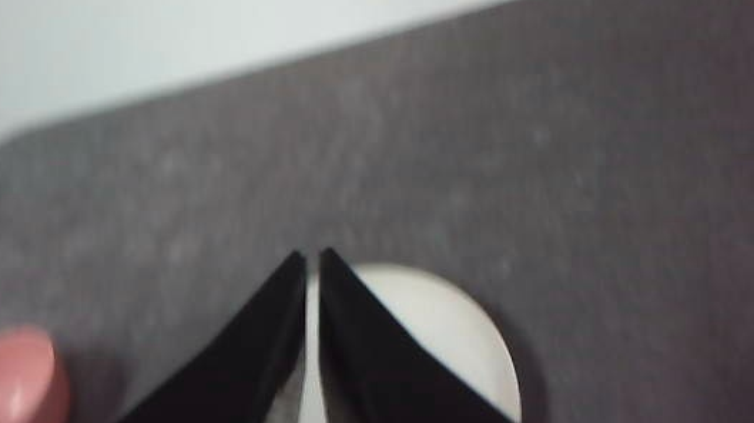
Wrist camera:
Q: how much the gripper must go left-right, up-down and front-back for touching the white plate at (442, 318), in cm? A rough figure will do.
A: 8 centimetres to the right, 18 centimetres down, 22 centimetres forward
